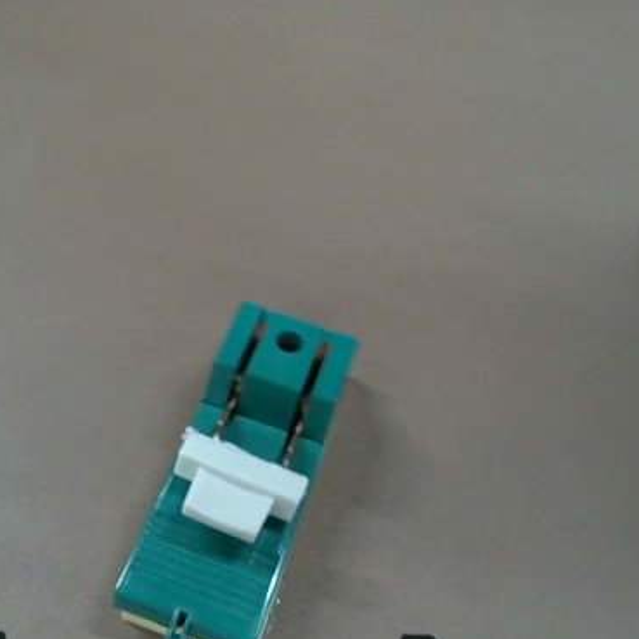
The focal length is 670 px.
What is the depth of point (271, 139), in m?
0.34
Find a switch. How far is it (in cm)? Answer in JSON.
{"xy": [236, 489], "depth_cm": 19.0}
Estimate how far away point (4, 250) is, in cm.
28.9
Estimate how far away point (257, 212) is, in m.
0.31
